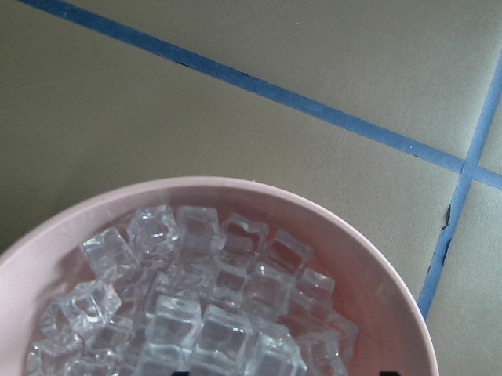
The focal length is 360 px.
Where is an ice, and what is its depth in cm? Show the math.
Pixel: (110, 256)
Edges: (98, 235), (121, 276)
Apparent size = √((121 − 98)² + (276 − 235)²) = 47 px
Physical size ≈ 2.3 cm
Distance = focal length × physical size ÷ apparent size = 360 × 2.3 ÷ 47 = 17.6 cm
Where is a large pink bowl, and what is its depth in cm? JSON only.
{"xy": [42, 266], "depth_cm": 16.0}
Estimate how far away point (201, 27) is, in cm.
23.3
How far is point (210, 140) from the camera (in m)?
0.234
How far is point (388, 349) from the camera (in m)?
0.176
